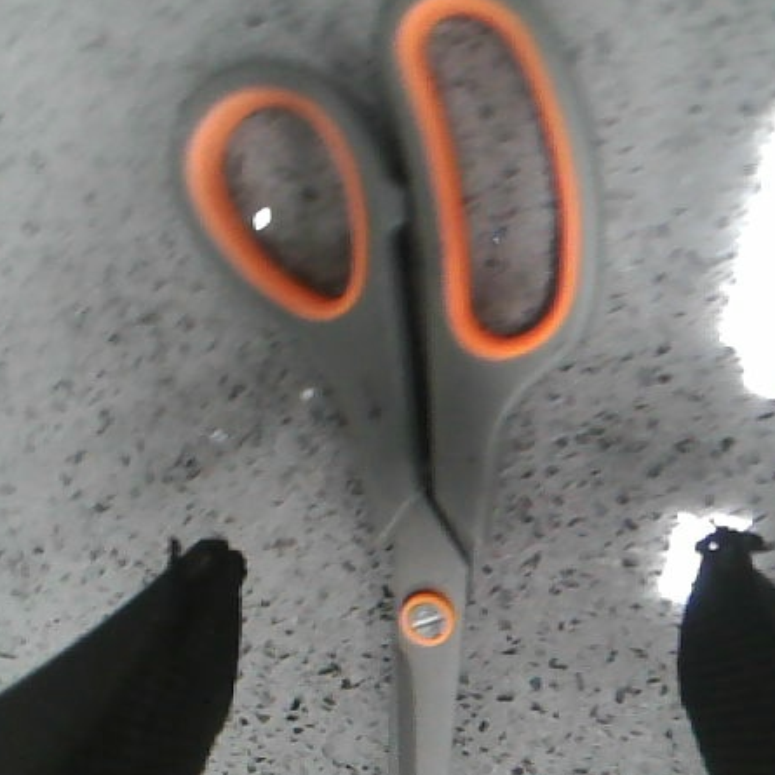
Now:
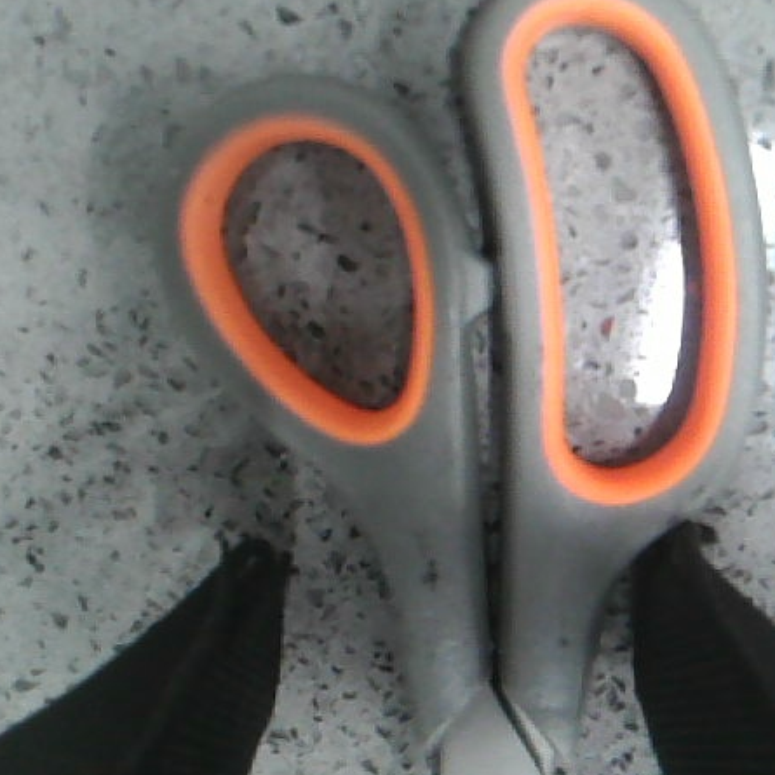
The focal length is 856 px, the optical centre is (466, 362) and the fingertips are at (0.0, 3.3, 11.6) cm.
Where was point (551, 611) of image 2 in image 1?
[463, 437]
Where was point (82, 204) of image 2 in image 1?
[124, 159]
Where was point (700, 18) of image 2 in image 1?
[541, 6]
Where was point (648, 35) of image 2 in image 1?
[503, 19]
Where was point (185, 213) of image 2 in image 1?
[191, 160]
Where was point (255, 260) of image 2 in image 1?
[244, 195]
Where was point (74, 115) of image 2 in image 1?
[114, 98]
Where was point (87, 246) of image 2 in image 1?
[129, 190]
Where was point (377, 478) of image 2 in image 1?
[333, 343]
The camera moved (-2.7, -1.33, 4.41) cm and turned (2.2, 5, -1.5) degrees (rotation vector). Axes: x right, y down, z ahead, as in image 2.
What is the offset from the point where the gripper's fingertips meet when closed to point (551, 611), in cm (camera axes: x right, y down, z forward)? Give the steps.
Match in image 1: (463, 437)
Lens distortion: small
With the camera's turn undone = (463, 437) rotated by (-2.2, -5, 1.5) degrees = (386, 470)
Shift in x = 386 - 551 = -165 px
Pixels from centre = 386 - 466 = -80 px
Depth = (focal length * move right - pixels from centre * move ahead) / shift = (856 * (-2.7) - (-80) * 4.41) / (-165) = (-2311.2 - (-352.8)) / (-165) = -1958.4 / (-165) = 11.9 cm
Right of the camera = (x - centre x) * depth / focal length = (551 - 466) * 11.9 / 856 = 1.2 cm
Down from the camera = (y - centre y) * depth / focal length = (611 - 362) * 11.9 / 856 = 3.5 cm
Offset = (right, down, depth) - fingertips = (1.2, 3.5, 11.9) - (0.0, 3.3, 11.6) = (1.2, 0.2, 0.3) cm
Between the fingers? yes
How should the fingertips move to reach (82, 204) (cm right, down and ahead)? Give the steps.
Match in image 1: (124, 159)
Lens distortion: small
With the camera's turn undone = (124, 159) rotated by (-2.2, -5, 1.5) degrees = (43, 176)
Shift in x = 43 - 82 = -39 px
Pixels from centre = 43 - 466 = -423 px
Depth = (focal length * move right - pixels from centre * move ahead) / shift = (856 * (-2.7) - (-423) * 4.41) / (-39) = (-2311.2 - (-1865.43)) / (-39) = -445.77 / (-39) = 11.4 cm
Right of the camera = (x - centre x) * depth / focal length = (82 - 466) * 11.4 / 856 = -5.1 cm
Down from the camera = (y - centre y) * depth / focal length = (204 - 362) * 11.4 / 856 = -2.1 cm
Offset = (right, down, depth) - fingertips = (-5.1, -2.1, 11.4) - (0.0, 3.3, 11.6) = (-5.1, -5.4, -0.2) cm
Between the fingers? no
